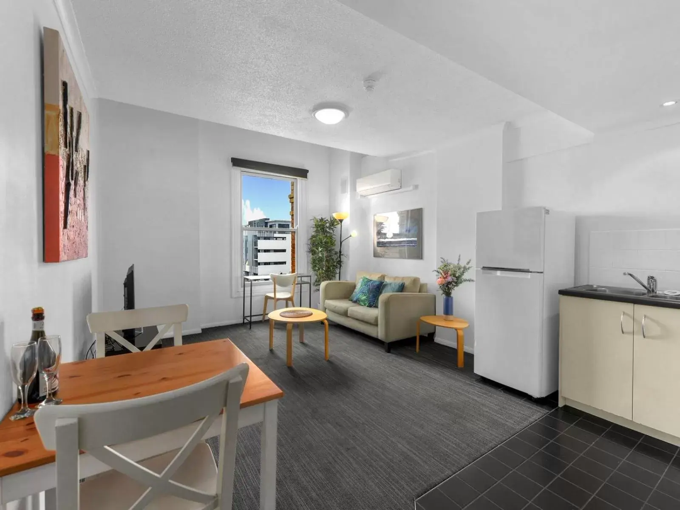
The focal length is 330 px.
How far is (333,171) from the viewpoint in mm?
6152

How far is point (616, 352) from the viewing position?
2385 mm

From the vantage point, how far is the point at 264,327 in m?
5.09

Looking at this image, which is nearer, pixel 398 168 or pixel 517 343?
pixel 517 343

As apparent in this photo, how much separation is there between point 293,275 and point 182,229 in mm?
1715

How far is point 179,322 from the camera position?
1.91 m

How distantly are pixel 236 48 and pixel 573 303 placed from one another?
3137mm

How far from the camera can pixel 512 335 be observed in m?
2.88

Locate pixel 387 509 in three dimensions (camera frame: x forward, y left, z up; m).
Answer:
(1.62, -0.24, -1.26)

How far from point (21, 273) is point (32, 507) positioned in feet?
2.66

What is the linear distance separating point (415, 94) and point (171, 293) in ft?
12.8

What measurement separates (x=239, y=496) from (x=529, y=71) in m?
2.93

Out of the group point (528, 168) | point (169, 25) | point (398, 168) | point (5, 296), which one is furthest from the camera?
point (398, 168)

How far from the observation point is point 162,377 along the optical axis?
50.3 inches

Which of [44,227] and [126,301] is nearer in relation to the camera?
[44,227]

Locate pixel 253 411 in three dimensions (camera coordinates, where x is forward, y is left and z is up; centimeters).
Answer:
(114, 30, -54)

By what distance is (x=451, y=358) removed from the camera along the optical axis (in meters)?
3.79

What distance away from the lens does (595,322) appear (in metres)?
2.49

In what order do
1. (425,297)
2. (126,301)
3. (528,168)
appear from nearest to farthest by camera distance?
1. (126,301)
2. (528,168)
3. (425,297)

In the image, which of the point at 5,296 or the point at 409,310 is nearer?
the point at 5,296

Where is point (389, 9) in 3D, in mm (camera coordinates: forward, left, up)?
(1535, -229, 1145)

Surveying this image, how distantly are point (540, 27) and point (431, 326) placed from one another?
11.4ft

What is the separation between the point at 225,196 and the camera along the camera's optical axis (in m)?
5.13
